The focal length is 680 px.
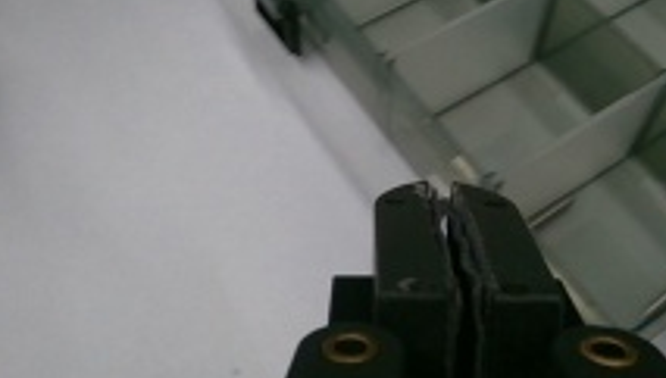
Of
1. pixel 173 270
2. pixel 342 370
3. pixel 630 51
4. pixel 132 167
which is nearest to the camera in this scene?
pixel 342 370

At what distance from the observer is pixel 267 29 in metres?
0.258

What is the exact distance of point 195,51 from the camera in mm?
255

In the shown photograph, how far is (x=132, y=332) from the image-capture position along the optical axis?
204mm

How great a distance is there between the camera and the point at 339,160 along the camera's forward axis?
8.90 inches

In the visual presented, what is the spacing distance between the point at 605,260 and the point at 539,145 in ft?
0.145

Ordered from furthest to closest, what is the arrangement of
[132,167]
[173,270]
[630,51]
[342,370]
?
[132,167]
[173,270]
[630,51]
[342,370]

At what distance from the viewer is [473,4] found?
0.830 feet

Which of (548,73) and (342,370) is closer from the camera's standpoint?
(342,370)

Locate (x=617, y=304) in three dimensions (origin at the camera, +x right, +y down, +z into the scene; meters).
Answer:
(0.083, 0.034, 0.193)

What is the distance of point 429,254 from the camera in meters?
0.077

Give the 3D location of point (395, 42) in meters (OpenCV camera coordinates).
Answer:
(0.023, -0.054, 0.248)

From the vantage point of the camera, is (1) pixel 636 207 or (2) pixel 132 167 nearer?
(1) pixel 636 207

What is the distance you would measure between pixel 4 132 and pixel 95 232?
0.057 metres

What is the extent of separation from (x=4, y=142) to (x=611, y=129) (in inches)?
7.89

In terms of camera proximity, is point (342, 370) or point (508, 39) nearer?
point (342, 370)

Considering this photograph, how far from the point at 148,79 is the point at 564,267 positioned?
159mm

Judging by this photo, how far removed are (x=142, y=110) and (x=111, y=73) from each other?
2.3 cm

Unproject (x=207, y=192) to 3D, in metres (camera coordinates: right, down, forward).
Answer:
(-0.040, 0.001, 0.225)

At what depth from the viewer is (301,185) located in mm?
223

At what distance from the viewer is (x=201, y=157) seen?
232 millimetres

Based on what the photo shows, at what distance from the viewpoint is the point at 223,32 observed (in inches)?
10.17

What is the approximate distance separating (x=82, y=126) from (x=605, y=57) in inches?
6.93
